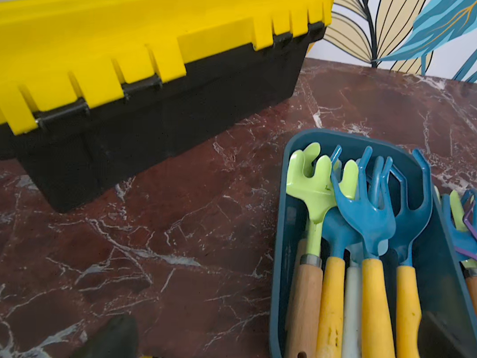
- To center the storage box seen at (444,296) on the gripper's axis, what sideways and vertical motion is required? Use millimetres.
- To line the gripper up with the storage box seen at (444,296) in its own frame, it should move 150 mm right and 136 mm down.
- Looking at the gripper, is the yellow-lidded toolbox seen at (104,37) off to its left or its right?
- Aligning the TCP with the yellow-lidded toolbox seen at (104,37) requires a shift to the left.
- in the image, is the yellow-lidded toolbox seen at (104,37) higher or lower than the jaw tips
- The yellow-lidded toolbox seen at (104,37) is higher in the image.
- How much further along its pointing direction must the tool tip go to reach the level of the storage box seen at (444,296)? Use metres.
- Projected onto the approach axis, the distance from the fingertips to the storage box seen at (444,296) comes to 0.124 m.
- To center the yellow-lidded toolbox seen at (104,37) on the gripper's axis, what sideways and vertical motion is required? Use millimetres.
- To center the yellow-lidded toolbox seen at (104,37) on the tool axis, the gripper moves 117 mm left and 65 mm up.
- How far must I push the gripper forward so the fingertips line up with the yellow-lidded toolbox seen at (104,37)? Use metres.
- The remaining forward travel before the fingers are even with the yellow-lidded toolbox seen at (104,37) is 0.154 m.
